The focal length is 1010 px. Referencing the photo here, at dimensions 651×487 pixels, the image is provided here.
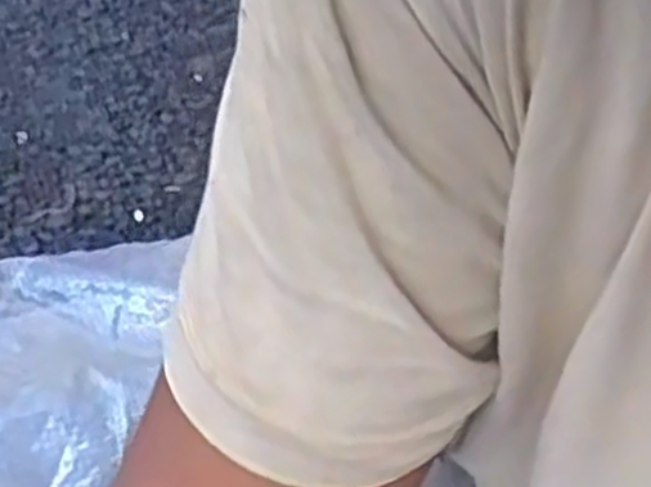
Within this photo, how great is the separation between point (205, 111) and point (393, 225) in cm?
51.0

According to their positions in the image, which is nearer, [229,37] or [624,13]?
[624,13]

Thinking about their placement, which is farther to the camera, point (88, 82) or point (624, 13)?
point (88, 82)

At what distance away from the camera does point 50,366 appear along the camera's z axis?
428mm

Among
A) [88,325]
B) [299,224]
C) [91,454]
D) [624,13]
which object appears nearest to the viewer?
[624,13]

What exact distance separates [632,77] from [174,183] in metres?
0.531

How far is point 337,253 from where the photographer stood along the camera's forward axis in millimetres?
267

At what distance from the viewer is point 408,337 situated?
10.98 inches

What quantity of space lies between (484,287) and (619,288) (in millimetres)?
44

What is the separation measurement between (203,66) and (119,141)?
3.55 inches

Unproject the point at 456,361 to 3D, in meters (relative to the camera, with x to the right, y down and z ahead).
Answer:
(0.037, 0.034, 0.293)

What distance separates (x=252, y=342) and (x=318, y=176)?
0.193 feet

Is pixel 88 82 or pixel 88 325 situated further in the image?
pixel 88 82

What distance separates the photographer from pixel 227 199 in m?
0.286

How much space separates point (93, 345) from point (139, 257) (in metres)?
0.059

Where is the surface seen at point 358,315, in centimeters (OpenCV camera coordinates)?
(0.9, 1.9, 27.5)

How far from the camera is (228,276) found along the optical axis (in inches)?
11.40

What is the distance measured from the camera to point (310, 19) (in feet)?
0.777

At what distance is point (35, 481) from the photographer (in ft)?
1.307

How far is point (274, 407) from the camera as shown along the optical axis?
0.963 feet

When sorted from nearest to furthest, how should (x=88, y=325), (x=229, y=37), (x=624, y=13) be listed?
(x=624, y=13)
(x=88, y=325)
(x=229, y=37)

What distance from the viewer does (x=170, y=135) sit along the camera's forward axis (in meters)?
0.734

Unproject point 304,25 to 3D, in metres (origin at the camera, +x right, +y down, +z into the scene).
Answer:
(-0.005, -0.052, 0.239)
